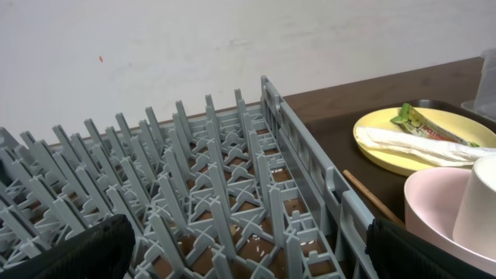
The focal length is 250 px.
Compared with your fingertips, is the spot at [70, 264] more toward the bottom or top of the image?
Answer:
bottom
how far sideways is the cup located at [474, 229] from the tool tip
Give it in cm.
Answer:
right by 18.7 centimeters
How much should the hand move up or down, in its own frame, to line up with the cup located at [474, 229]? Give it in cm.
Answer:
down by 8.5 centimeters
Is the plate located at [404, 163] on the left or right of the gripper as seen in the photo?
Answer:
right
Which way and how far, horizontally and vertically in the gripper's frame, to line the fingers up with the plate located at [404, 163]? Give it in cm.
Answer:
right by 21.4 centimeters / down by 11.0 centimeters
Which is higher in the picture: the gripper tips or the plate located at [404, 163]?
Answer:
the plate located at [404, 163]
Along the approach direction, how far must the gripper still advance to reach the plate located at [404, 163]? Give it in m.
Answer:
0.226 meters
